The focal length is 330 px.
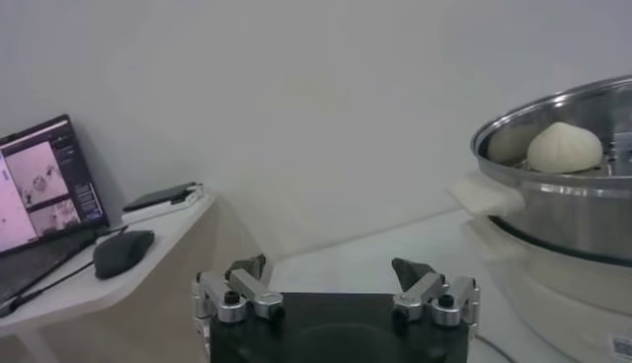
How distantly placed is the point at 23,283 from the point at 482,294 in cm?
70.0

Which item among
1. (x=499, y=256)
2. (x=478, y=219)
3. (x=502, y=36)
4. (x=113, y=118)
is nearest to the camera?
(x=499, y=256)

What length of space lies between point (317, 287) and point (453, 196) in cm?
35.1

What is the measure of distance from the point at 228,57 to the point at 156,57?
0.146 m

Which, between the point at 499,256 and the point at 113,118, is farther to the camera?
the point at 113,118

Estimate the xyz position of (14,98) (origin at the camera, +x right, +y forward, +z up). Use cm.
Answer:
(-64.7, 68.6, 18.1)

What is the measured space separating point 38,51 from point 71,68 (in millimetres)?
72

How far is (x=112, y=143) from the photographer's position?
0.700 meters

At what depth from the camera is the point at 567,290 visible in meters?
0.299

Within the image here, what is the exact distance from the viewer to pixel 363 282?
568 millimetres

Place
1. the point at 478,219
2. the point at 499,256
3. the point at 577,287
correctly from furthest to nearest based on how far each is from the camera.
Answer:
the point at 478,219, the point at 499,256, the point at 577,287

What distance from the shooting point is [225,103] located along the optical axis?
65.1cm

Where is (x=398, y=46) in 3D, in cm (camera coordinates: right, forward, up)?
(14.7, 58.9, 24.8)

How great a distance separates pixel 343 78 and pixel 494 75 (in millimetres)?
276

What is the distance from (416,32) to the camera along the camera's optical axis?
1.900 ft

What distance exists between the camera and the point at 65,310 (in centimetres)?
39.0

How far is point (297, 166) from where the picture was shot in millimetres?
678

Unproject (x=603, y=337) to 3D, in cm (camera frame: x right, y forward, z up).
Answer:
(25.6, 28.9, -13.9)

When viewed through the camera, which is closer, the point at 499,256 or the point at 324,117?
the point at 499,256

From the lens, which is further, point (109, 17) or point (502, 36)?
point (109, 17)

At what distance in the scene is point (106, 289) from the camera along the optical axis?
0.396 m

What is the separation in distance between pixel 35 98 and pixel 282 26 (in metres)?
0.554

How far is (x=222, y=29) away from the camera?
1.993 feet
